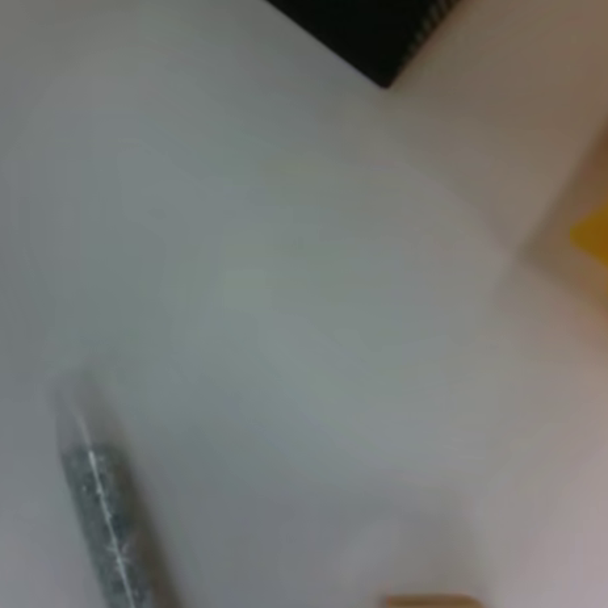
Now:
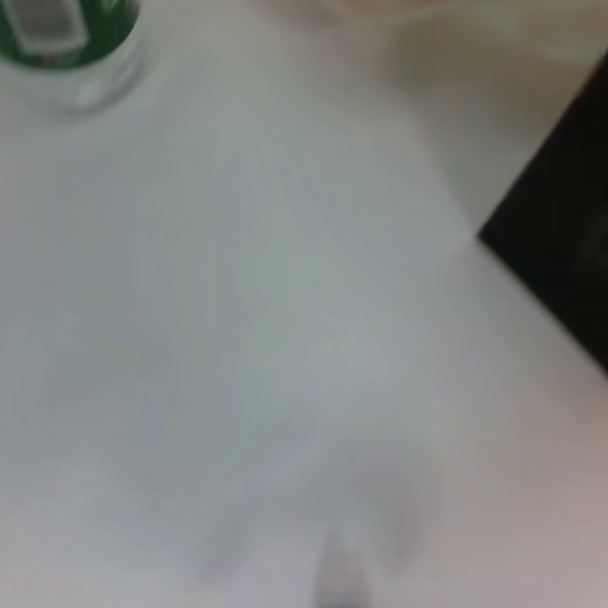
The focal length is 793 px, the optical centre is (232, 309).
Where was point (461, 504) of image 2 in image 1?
[211, 281]
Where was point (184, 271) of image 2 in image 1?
out of view
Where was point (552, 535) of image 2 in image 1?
[325, 287]
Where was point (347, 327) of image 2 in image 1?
[26, 97]
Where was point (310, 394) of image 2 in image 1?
out of view
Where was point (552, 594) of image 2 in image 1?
[336, 355]
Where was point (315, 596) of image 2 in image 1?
[51, 440]
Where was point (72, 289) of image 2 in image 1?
out of view
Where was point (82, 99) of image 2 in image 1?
out of view
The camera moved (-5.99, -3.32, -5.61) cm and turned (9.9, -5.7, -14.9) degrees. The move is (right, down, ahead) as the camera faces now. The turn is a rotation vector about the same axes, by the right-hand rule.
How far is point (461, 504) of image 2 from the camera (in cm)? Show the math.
Same point in image 1: (211, 281)
Lens distortion: small
Corrected for the turn = (211, 281) rotated by (-9.9, 5.7, 14.9) degrees = (280, 423)
Parallax in x = 280 - 461 = -181 px
Pixels from centre = 280 - 232 = 48 px
Depth = (focal length × move right - pixels from centre × move ahead) / parallax = (793 × (-5.99) - 48 × (-5.61)) / (-181) = (-4750.07 - (-269.28)) / (-181) = -4480.79 / (-181) = 24.8 cm
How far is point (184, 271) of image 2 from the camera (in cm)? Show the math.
Same point in image 1: out of view, so can't triangulate
Estimated depth ≈ 27.7 cm
